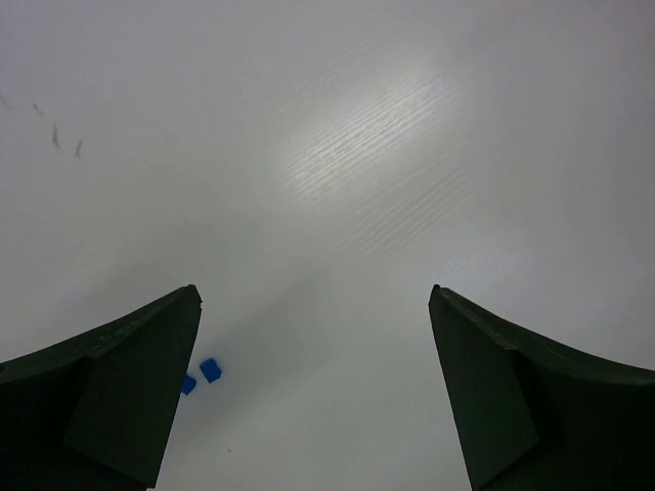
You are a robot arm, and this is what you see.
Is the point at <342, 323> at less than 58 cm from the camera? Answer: Yes
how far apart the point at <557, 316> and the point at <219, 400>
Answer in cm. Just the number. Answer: 30.5
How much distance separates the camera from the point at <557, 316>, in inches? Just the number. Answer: 14.3
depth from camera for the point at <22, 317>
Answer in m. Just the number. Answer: 0.290
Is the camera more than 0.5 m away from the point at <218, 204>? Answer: No
